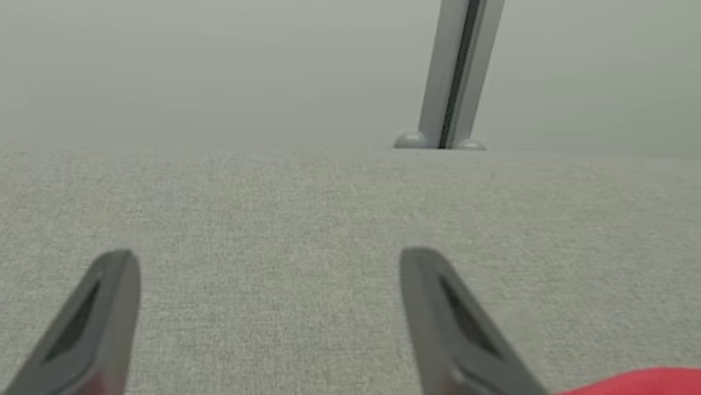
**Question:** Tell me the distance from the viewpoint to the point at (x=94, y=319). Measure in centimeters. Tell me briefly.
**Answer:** It's 8.3 cm away.

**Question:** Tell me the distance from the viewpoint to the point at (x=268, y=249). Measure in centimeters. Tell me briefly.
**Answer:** It's 33.2 cm away.

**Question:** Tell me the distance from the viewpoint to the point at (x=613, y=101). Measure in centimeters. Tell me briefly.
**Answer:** It's 80.2 cm away.

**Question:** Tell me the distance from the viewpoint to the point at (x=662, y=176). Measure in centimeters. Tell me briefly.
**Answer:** It's 47.2 cm away.

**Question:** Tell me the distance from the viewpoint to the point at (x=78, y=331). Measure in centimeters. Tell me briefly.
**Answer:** It's 8.2 cm away.

